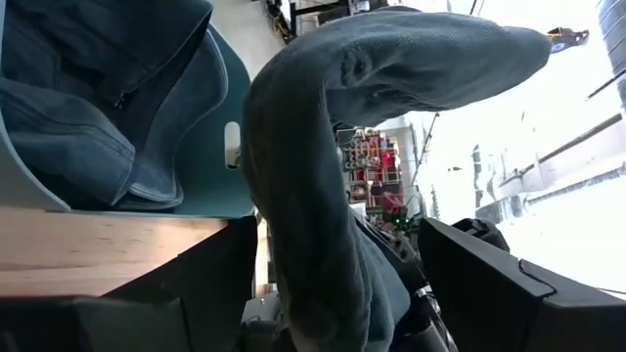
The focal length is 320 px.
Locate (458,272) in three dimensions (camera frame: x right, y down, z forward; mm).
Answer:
(38, 25, 83)

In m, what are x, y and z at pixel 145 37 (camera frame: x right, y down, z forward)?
(-0.131, -0.109, 0.243)

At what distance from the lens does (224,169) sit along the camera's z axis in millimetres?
392

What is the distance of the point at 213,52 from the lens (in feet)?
1.009

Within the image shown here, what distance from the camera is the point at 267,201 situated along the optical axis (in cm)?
8.5

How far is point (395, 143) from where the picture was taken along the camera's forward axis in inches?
201.06

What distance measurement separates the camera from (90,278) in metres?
0.287

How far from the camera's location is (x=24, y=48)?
21.0 cm

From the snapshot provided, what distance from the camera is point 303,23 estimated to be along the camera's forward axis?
4.503m

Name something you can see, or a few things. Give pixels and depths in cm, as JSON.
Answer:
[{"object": "grey-blue cloth", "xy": [323, 176], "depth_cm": 7.9}]

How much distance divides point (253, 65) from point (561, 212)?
3363 mm

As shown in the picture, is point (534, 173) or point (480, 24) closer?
point (480, 24)

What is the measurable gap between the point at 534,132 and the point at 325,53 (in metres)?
4.289

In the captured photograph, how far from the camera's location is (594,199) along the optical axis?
270.3 cm

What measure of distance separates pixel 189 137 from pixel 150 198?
14.2 centimetres

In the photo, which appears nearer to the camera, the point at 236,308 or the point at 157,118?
the point at 236,308

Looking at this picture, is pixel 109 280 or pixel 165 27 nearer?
pixel 165 27

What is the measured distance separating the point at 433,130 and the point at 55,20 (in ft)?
17.237
